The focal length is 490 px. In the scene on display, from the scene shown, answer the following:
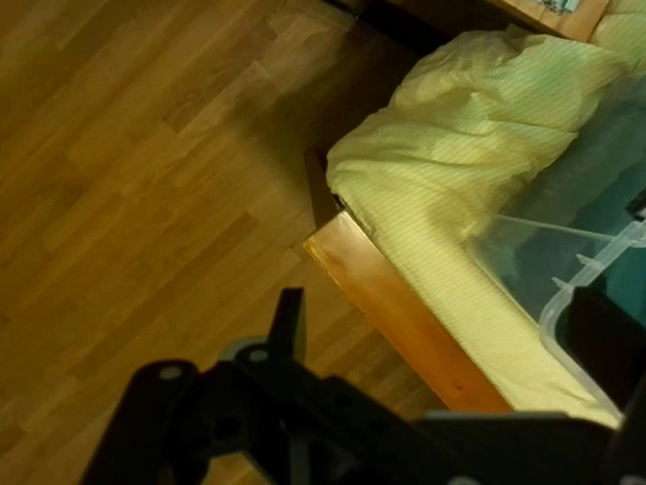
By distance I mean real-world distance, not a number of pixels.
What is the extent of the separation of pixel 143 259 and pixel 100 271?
139 millimetres

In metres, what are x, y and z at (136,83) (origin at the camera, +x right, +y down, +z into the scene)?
(-0.520, -0.446, 1.416)

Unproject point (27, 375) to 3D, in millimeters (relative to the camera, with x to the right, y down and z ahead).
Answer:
(-975, 440, 1682)

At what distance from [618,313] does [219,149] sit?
56.59 inches

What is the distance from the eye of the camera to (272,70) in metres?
1.43

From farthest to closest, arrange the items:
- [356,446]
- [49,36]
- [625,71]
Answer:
[49,36], [625,71], [356,446]

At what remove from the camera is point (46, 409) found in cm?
172.4

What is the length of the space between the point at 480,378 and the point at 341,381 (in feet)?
2.04

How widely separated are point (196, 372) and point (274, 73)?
1418 millimetres

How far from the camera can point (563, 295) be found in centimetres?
41.8

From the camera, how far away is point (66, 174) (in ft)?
4.87

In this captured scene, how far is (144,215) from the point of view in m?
1.53

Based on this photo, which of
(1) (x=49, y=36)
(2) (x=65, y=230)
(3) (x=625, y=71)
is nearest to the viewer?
(3) (x=625, y=71)

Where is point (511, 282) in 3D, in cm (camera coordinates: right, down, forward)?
(21.3, 4.5, 54.6)

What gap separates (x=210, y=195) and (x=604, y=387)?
57.68 inches

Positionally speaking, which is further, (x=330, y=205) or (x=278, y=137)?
(x=278, y=137)

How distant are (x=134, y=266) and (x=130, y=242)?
7.9 centimetres

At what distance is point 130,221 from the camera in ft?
5.04

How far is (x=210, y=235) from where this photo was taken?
1.57m

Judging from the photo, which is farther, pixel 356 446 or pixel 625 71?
pixel 625 71

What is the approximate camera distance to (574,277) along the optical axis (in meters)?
0.43

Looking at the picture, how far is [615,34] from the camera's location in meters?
0.64

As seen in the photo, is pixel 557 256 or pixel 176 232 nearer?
pixel 557 256
